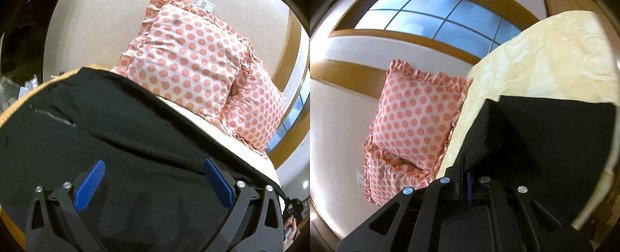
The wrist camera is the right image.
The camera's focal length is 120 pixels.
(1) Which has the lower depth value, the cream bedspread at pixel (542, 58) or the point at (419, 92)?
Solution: The cream bedspread at pixel (542, 58).
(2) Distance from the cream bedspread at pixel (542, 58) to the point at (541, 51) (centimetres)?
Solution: 1.4 centimetres.
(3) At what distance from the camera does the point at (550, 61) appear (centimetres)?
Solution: 10.6 centimetres.
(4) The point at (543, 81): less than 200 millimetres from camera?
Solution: Yes.
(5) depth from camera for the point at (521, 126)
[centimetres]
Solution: 12.8 centimetres.
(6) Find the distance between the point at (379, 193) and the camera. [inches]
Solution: 19.2 inches.
